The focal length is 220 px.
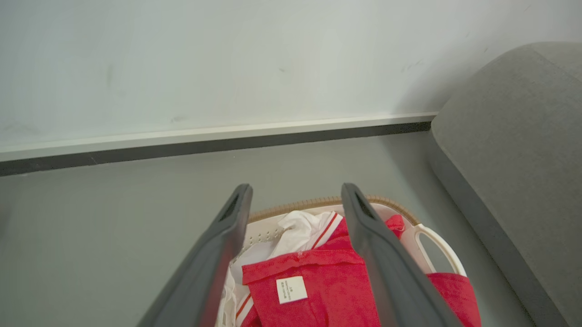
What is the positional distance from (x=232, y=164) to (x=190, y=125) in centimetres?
12.4

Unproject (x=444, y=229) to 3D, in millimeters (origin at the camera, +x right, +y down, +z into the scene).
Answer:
(346, 125, 495)

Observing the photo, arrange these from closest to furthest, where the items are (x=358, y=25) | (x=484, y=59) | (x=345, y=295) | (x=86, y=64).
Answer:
(x=345, y=295)
(x=86, y=64)
(x=358, y=25)
(x=484, y=59)

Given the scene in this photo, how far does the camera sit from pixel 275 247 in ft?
1.065

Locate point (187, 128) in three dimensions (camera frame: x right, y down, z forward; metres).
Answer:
(-0.218, -0.095, 0.459)

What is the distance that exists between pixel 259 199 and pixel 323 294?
0.256 m

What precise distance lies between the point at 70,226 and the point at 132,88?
0.275 m

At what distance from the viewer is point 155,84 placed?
1.202 feet

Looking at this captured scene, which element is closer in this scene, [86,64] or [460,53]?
[86,64]

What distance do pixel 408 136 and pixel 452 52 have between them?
0.809ft

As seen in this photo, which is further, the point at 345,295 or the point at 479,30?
the point at 479,30

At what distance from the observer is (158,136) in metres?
0.442

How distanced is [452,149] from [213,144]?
52.4 cm

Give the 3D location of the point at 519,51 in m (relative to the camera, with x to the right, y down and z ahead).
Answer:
(0.395, -0.215, 0.360)

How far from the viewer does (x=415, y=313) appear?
0.050 meters

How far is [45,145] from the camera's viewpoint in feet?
1.266

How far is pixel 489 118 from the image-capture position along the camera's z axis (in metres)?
0.388

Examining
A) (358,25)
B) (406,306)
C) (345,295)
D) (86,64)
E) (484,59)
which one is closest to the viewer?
(406,306)

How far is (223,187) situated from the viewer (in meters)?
0.478

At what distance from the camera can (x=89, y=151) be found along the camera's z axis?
41.9cm

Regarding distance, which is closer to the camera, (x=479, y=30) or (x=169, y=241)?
(x=169, y=241)

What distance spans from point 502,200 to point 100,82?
0.707m

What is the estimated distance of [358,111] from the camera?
1.815 feet
